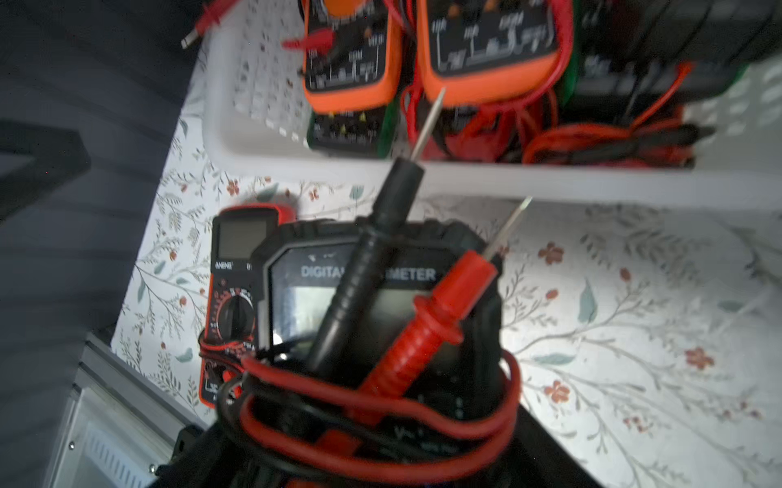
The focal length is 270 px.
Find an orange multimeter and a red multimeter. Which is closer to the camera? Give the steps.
Orange multimeter: at (351, 77), depth ~ 20.4 cm
Red multimeter: at (242, 224), depth ~ 27.0 cm
Comparison: 20.4 < 27.0
Closer to the camera: orange multimeter
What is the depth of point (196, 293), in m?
0.323
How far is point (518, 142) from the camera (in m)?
0.179
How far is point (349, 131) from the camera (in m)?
0.250
